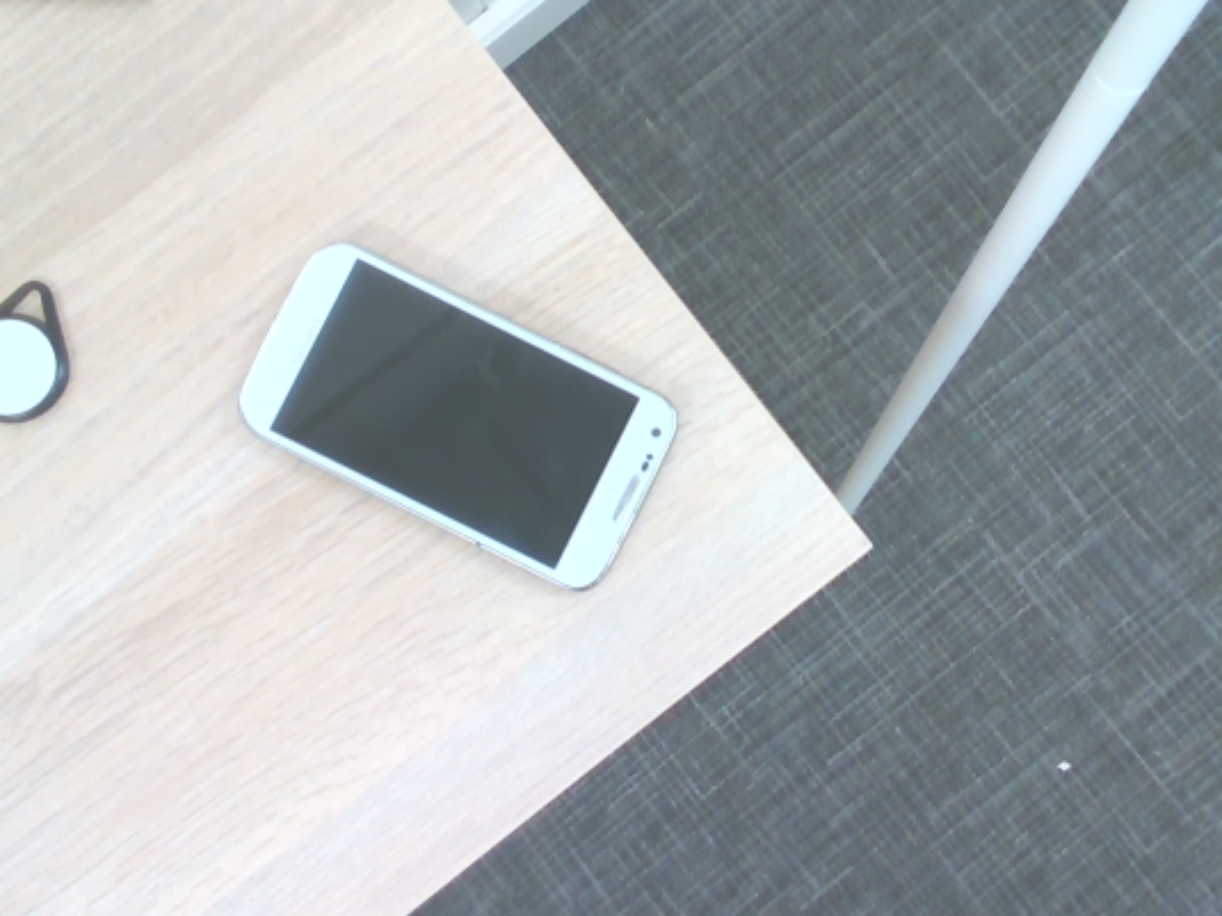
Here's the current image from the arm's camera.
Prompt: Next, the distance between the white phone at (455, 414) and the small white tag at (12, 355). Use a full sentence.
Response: Measured point to point, the white phone and the small white tag are 141 mm apart.

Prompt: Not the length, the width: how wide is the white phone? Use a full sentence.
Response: In reality, the white phone is 67 mm wide.

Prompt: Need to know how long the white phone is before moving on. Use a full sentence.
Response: The longest side of the white phone is approximately 128 mm.

